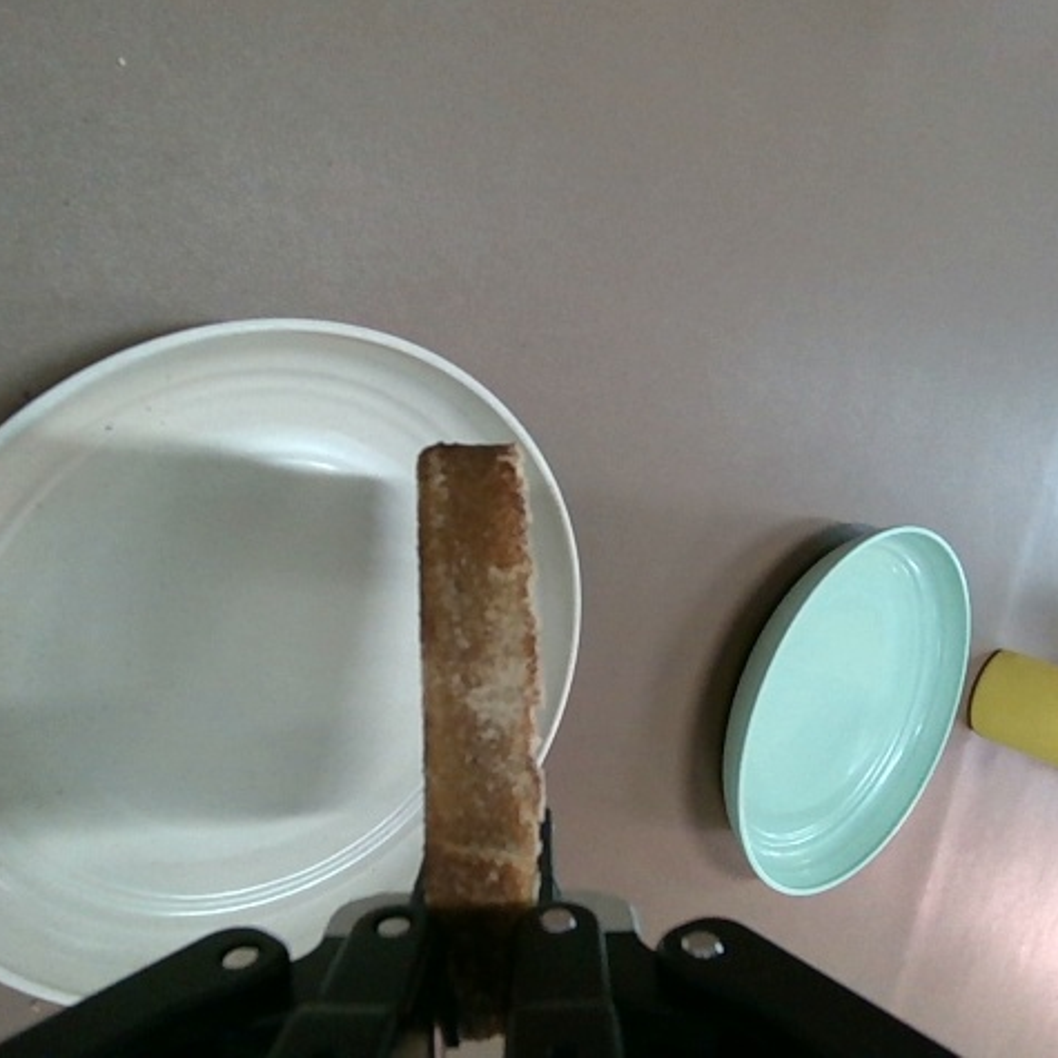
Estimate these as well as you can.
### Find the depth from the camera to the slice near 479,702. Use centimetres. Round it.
12 centimetres.

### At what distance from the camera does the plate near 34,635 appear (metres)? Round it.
0.21 metres.

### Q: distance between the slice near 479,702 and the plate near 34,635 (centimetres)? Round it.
14 centimetres.

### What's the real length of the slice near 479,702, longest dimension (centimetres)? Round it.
7 centimetres.

